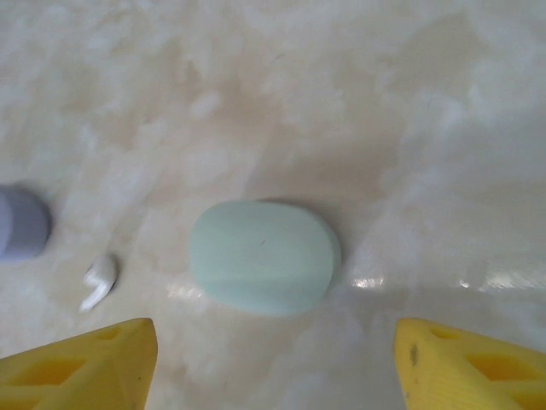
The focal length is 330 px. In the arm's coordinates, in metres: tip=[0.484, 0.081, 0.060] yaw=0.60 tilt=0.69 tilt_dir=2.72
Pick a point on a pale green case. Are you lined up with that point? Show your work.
Pale green case: pixel (263, 256)
Spot straight below the gripper: (307, 314)
Error right in the image ≈ -0.015 m
Error up in the image ≈ 0.020 m
Image right, in the arm's axes = (cos(yaw), sin(yaw)) = (cos(0.60), sin(0.60)) = (0.825, 0.565)
Image up, in the arm's axes = (-sin(yaw), cos(yaw)) = (-0.565, 0.825)
Move = error right × image right + error up × image up = -0.015 × (0.825, 0.565) + 0.020 × (-0.565, 0.825) = (-0.024, 0.008) m
Target = tip + move = (0.484, 0.081) + (-0.024, 0.008) = (0.460, 0.089) m
Distance to move = √((-0.024)² + 0.008²) = 0.025 m
Lined up (within 0.02 m)? 0.025 ≥ 0.02, so no
